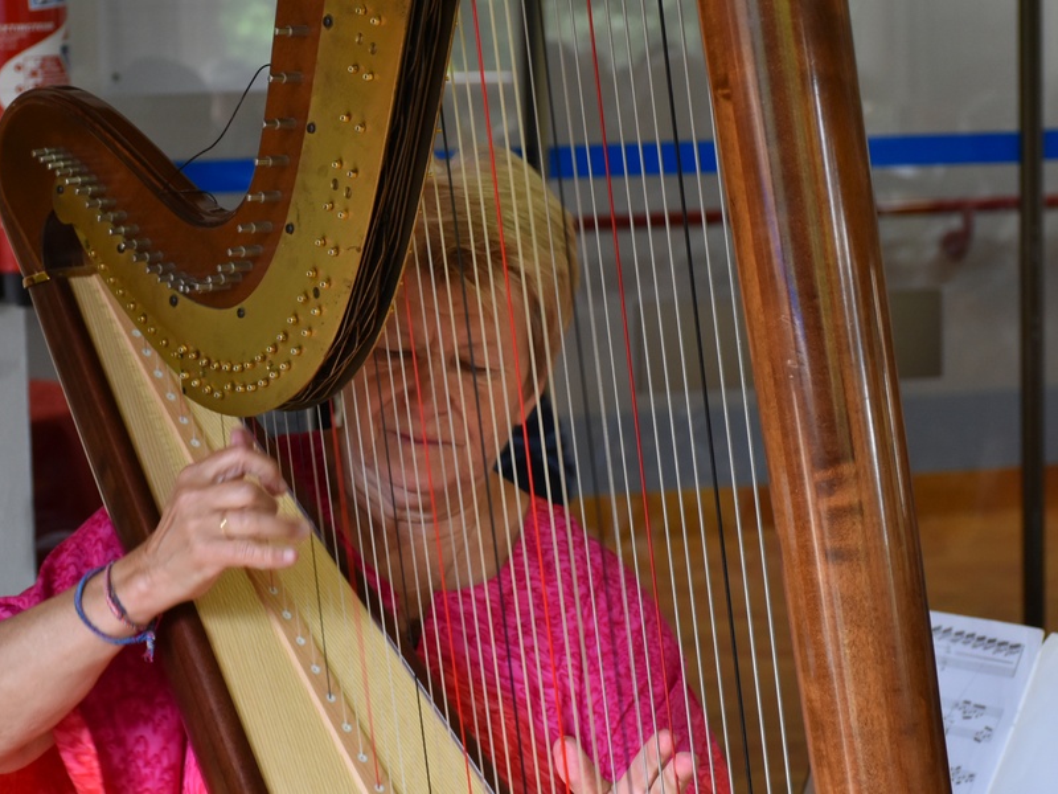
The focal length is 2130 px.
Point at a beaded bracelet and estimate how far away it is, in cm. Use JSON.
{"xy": [109, 637], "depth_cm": 140.3}
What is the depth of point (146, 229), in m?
1.473
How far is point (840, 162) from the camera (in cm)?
95.3
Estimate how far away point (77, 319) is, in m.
1.621
